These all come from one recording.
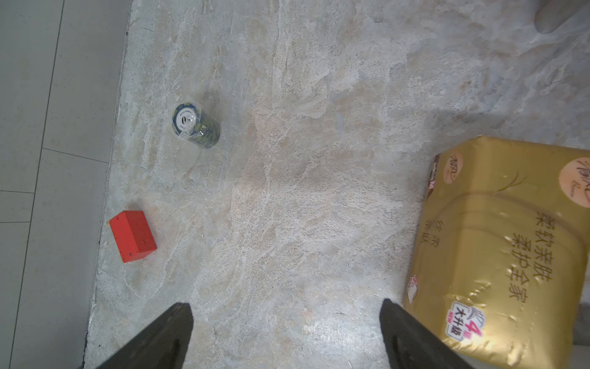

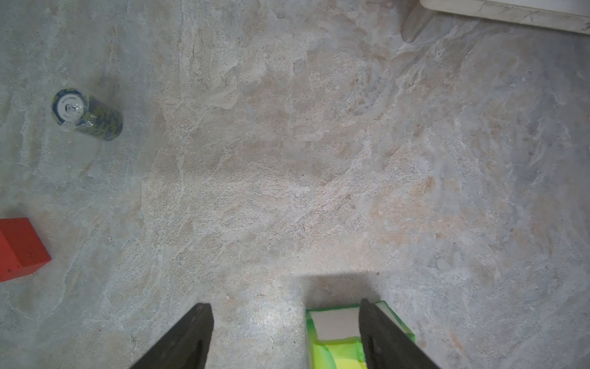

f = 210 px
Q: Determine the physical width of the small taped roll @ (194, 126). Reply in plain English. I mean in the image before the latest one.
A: Around 3.6 centimetres, I'd say.
